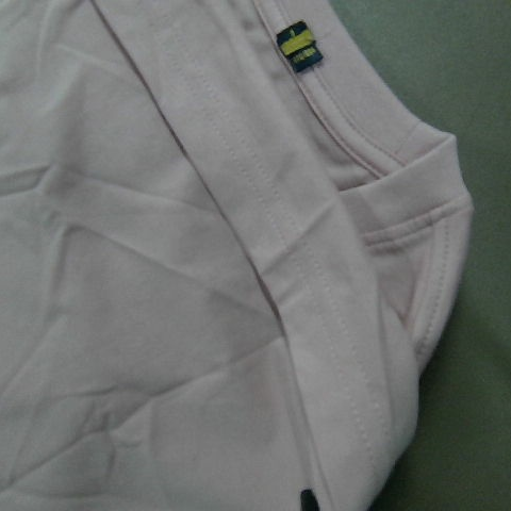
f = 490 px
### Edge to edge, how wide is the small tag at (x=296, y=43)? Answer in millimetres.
13 mm.

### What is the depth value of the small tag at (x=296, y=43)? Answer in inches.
7.1 in.

